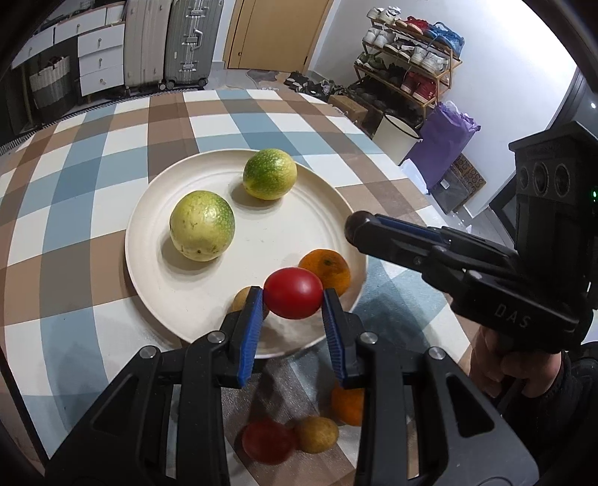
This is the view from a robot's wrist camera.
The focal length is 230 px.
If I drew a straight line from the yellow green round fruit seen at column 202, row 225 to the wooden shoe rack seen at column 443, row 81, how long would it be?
The estimated distance from the wooden shoe rack seen at column 443, row 81 to the yellow green round fruit seen at column 202, row 225 is 166.0 centimetres.
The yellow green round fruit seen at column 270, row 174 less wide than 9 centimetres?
Yes.
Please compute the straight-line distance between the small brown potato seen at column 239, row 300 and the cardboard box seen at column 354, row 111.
The segment joining the small brown potato seen at column 239, row 300 and the cardboard box seen at column 354, row 111 has a length of 150.7 centimetres.
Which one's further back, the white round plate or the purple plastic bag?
Of the pair the white round plate and the purple plastic bag, the one farther out is the purple plastic bag.
